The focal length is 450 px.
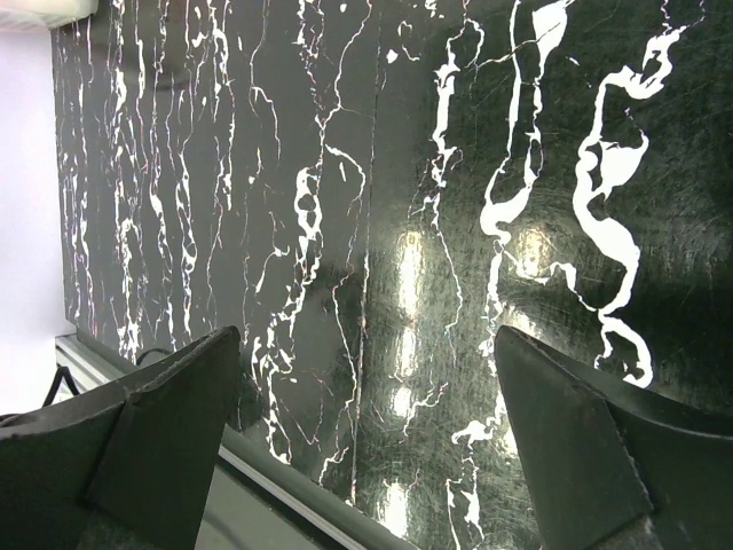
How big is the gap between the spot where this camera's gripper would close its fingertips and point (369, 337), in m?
0.102

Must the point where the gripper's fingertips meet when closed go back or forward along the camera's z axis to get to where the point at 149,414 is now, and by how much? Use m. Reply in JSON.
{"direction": "back", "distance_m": 0.059}

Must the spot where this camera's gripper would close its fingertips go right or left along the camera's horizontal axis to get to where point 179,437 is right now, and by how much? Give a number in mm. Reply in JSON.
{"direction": "left", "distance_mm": 43}

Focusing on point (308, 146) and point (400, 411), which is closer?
point (400, 411)

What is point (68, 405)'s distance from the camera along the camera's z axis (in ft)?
0.284

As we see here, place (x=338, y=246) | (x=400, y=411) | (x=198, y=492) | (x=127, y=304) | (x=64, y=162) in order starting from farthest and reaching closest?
(x=64, y=162), (x=127, y=304), (x=338, y=246), (x=400, y=411), (x=198, y=492)

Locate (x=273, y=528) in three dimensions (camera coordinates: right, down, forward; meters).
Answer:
(-0.072, 0.183, 0.327)

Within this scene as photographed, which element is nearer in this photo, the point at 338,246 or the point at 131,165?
the point at 338,246

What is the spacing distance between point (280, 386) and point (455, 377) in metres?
0.144

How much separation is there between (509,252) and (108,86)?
0.484 metres

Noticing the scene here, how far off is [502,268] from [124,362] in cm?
49.5

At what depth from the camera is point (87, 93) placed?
519mm

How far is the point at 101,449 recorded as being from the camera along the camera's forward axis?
0.075 metres

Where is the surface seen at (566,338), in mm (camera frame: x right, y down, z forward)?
(78, 23, 178)

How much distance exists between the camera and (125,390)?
0.306ft

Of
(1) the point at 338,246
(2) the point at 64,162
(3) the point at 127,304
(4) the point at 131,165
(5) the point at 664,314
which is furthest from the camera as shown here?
(2) the point at 64,162

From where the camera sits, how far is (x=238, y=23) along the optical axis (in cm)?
30.9

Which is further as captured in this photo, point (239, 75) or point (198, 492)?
point (239, 75)

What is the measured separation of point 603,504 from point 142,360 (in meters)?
0.484

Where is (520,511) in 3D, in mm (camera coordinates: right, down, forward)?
(66, 103, 198)

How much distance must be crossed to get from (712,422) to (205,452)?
4.48 inches

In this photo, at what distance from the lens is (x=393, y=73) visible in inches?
8.86

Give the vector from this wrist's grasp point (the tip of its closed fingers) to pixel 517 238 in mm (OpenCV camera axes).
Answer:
(63, -37, 40)

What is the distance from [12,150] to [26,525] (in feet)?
2.399

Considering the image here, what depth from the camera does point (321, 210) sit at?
26.8 cm

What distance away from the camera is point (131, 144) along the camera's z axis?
1.463 feet

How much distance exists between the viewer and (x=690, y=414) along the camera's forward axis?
0.078m
